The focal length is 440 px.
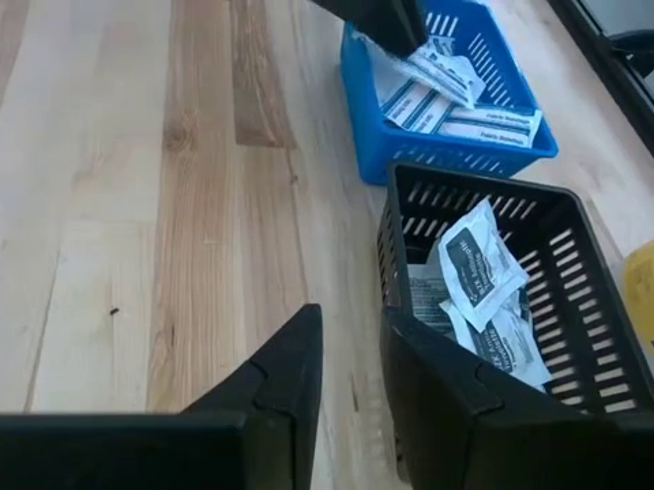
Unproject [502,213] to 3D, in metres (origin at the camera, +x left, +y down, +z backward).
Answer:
(-0.097, -0.018, -0.249)

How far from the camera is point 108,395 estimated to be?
0.586 feet

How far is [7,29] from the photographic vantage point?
27.2cm

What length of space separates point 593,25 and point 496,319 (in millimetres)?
398

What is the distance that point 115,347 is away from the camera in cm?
18.9

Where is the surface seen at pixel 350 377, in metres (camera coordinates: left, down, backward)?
(-0.011, 0.063, -0.210)

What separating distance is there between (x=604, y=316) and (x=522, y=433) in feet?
0.643

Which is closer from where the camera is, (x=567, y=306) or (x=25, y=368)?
(x=25, y=368)

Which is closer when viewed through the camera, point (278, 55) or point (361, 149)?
point (361, 149)

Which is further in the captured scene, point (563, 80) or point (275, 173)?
point (563, 80)

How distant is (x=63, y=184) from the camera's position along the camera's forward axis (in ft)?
0.737

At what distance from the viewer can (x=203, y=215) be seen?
237 mm

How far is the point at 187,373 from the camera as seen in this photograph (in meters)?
0.191

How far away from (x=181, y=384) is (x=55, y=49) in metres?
0.230

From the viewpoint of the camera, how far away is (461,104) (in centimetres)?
27.6

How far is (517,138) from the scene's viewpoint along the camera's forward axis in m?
0.259

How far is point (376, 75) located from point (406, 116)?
36mm

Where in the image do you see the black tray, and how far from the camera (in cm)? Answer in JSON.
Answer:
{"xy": [582, 259], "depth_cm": 22.7}
